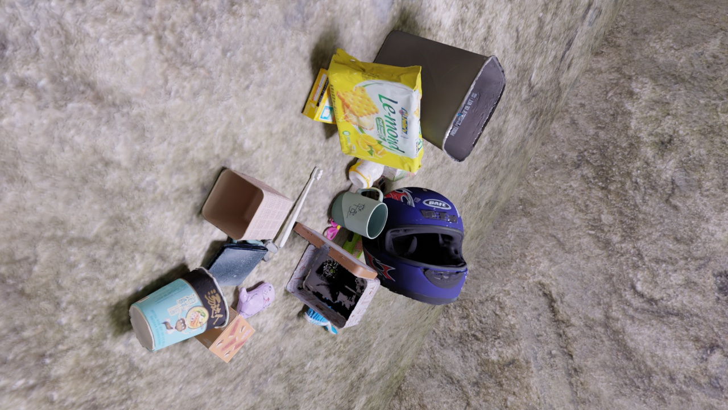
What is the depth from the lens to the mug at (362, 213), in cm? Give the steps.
Edge pixels: (330, 212), (388, 212)
Actual size across the view ≈ 13.1 cm
Size in pixels = 388 − 330 = 58 px
Focal length ≈ 520 px
Depth = focal length × actual size ÷ size in pixels = 520 × 13.1 ÷ 58 = 117.4 cm
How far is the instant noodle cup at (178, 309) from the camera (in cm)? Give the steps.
Edge pixels: (133, 329), (223, 293)
Actual size across the view ≈ 15.2 cm
Size in pixels = √((223 − 133)² + (329 − 293)²) = 97 px
Depth = focal length × actual size ÷ size in pixels = 520 × 15.2 ÷ 97 = 81.5 cm
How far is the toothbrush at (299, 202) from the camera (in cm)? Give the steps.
Edge pixels: (320, 167), (277, 247)
Actual size across the view ≈ 18.1 cm
Size in pixels = √((320 − 277)² + (247 − 167)²) = 91 px
Depth = focal length × actual size ÷ size in pixels = 520 × 18.1 ÷ 91 = 103.4 cm
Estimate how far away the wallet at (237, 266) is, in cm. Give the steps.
Edge pixels: (256, 244), (220, 285)
Actual size across the view ≈ 9.9 cm
Size in pixels = √((256 − 220)² + (285 − 244)²) = 55 px
Depth = focal length × actual size ÷ size in pixels = 520 × 9.9 ÷ 55 = 93.6 cm
